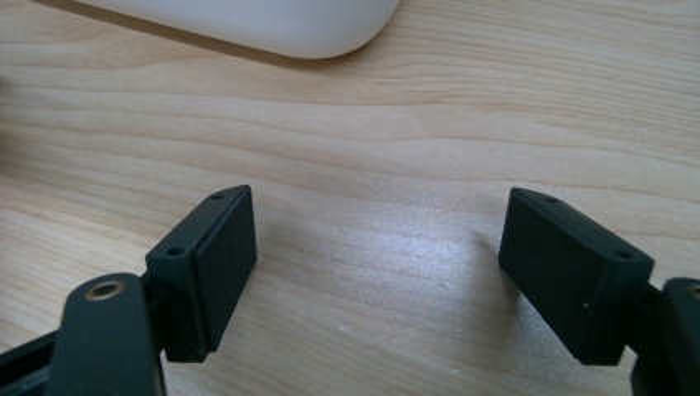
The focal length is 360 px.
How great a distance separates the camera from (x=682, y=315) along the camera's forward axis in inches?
2.10

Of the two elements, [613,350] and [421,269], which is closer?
[613,350]

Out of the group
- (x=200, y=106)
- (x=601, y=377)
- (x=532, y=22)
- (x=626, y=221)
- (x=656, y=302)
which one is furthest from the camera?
(x=532, y=22)

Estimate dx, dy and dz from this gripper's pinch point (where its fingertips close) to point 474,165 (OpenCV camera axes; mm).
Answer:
(32, -17, 6)

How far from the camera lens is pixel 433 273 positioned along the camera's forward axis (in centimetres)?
10.0

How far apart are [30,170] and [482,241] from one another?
0.14 m

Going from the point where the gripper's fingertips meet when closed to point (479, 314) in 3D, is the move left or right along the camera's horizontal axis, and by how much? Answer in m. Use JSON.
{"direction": "right", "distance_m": 0.026}

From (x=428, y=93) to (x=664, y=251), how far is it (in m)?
0.09

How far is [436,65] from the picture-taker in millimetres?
141

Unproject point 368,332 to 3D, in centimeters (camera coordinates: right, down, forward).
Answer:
(0.5, 3.5, 9.3)

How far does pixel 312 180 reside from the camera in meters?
0.12

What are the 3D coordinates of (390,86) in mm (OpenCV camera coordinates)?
(15, -42, 135)

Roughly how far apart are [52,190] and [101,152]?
0.060 feet

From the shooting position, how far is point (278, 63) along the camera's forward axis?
0.14 m

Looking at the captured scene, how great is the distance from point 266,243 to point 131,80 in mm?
88

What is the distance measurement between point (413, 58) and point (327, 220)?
0.08 meters

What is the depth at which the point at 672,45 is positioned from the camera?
0.487 feet

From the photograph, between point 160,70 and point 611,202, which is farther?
point 160,70

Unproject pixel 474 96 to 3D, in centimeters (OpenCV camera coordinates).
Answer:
(4.7, -3.8, 13.3)

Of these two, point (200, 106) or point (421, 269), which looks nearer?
point (421, 269)

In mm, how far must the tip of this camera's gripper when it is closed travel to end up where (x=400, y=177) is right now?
15

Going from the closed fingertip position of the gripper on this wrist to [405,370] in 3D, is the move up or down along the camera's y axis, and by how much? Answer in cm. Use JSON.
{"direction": "down", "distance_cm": 3.6}

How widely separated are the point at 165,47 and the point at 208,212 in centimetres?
10.4

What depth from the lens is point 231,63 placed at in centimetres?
14.0

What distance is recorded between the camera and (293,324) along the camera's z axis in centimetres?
9.4

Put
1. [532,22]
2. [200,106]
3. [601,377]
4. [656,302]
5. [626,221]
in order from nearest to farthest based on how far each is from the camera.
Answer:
1. [656,302]
2. [601,377]
3. [626,221]
4. [200,106]
5. [532,22]

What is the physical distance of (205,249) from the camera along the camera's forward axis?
64mm
